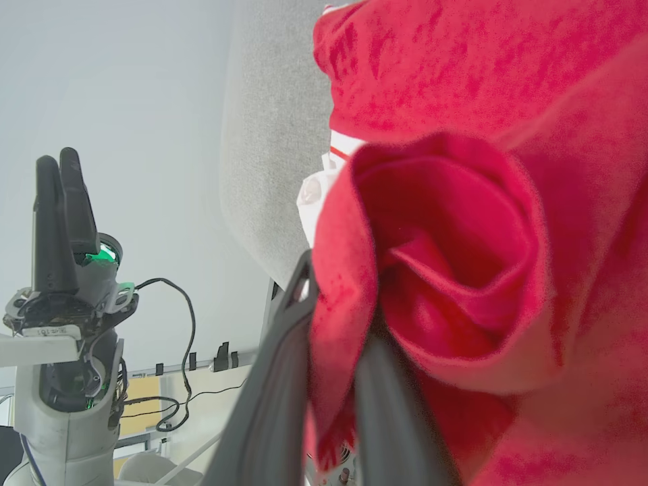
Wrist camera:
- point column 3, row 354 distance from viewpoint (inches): 7.7
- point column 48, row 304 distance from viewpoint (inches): 8.2
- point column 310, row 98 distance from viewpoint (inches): 10.1
